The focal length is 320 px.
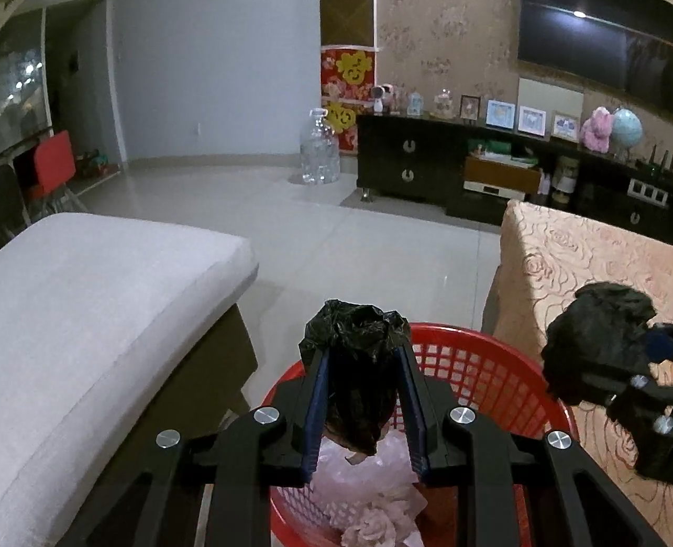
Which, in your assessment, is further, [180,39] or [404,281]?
[180,39]

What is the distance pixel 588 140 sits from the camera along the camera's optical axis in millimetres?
1003

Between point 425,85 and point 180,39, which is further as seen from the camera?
point 180,39

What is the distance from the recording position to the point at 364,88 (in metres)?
1.633

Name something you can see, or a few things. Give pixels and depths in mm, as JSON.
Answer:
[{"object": "crumpled black bag", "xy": [356, 369], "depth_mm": 111}, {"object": "red basket", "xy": [492, 374], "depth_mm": 231}]

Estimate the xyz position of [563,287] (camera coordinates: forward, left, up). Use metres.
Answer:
(0.374, -0.316, -0.020)

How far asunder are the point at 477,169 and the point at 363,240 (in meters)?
0.622

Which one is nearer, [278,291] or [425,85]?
[278,291]

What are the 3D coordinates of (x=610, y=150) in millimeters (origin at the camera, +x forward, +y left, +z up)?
(1025, -1262, 587)

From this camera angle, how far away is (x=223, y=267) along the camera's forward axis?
43.2cm

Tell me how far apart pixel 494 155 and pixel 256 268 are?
4.067ft

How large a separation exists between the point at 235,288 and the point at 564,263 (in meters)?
0.510

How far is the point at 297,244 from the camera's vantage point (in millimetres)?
1278

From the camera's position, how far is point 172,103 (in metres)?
2.200

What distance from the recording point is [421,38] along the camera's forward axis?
1.364 metres

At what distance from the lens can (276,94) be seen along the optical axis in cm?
187.4

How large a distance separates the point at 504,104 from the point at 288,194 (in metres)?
1.186

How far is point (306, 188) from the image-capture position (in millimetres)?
1774
